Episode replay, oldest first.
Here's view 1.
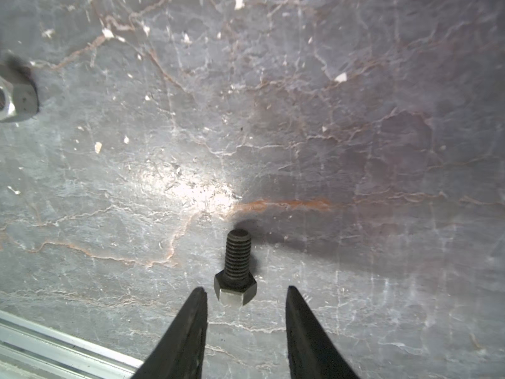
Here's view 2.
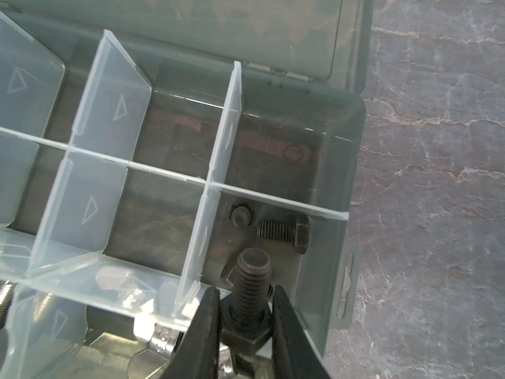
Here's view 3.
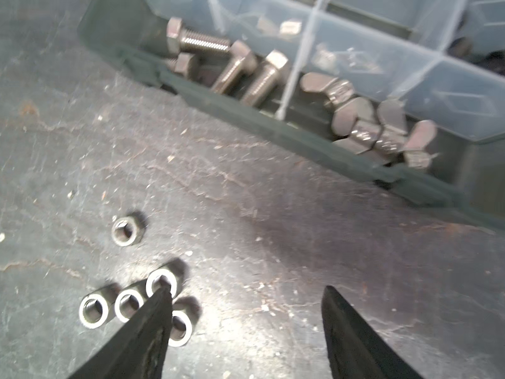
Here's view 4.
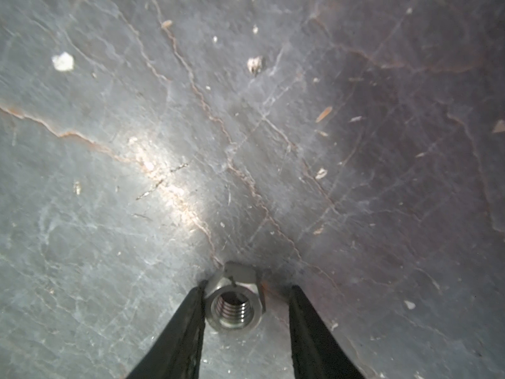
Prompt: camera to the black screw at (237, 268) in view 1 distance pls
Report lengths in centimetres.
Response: 11

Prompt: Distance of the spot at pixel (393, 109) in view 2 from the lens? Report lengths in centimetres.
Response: 17

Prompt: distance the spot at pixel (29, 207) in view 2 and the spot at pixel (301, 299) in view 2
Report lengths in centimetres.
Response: 21

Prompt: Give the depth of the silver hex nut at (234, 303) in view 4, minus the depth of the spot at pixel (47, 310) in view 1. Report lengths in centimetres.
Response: -7

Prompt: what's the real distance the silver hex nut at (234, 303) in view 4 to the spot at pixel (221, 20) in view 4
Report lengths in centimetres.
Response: 11

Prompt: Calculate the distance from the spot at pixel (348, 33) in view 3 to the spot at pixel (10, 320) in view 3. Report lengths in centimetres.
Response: 33

